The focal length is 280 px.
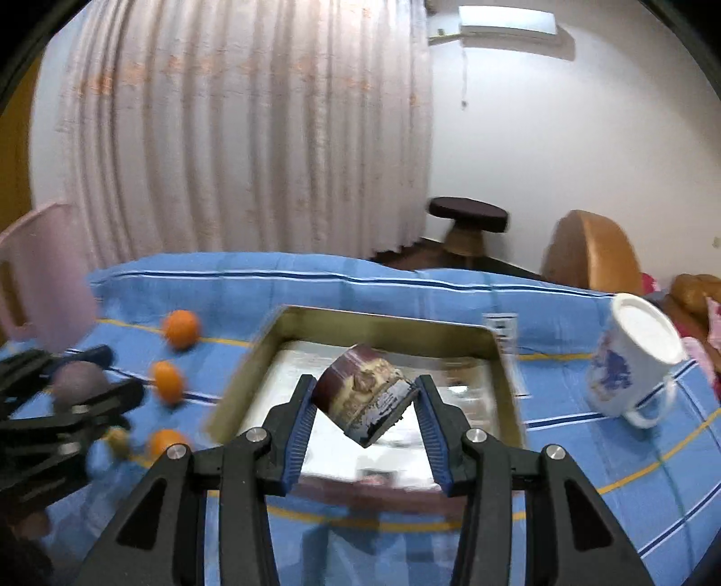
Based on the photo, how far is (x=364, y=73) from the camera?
121.0 centimetres

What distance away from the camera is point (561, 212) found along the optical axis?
1.693m

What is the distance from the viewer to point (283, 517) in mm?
132

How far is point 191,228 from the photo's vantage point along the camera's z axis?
0.877 m

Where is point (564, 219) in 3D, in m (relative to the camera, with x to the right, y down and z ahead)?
(1.192, -0.540, 1.257)

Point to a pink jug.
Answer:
(43, 266)

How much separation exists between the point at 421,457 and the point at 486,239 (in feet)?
7.808

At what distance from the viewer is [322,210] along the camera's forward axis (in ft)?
4.527

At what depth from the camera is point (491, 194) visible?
1.986 m

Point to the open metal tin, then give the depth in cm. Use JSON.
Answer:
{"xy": [492, 347], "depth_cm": 22.6}

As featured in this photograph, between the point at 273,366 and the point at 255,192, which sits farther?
the point at 255,192

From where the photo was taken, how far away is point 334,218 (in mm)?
1515

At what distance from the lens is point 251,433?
0.074m

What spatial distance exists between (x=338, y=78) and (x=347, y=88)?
0.091 meters

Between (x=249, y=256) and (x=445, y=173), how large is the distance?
228.9 cm

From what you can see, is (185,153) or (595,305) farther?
(185,153)

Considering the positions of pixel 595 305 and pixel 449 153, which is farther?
pixel 449 153

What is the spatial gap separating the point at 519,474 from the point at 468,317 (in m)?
0.209

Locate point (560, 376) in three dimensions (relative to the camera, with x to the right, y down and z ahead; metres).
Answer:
(0.206, 0.069, 0.230)
